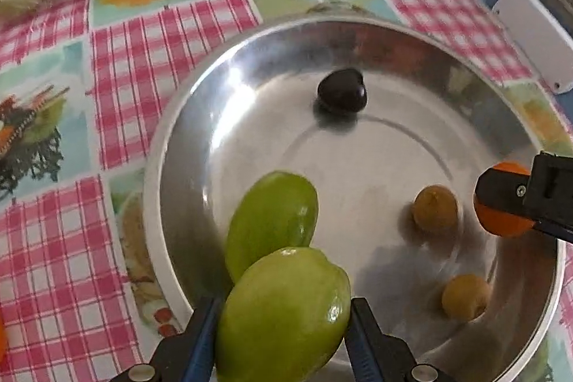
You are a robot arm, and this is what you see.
### In standard image coordinates, where y grows downward, which of the green fruit seen at (281,343) or the dark plum has the larger y value?
the green fruit

### Which side should I shove the steel bowl seen at (163,164) from, left or right, so it slides out of the frame across the closer side edge?
right

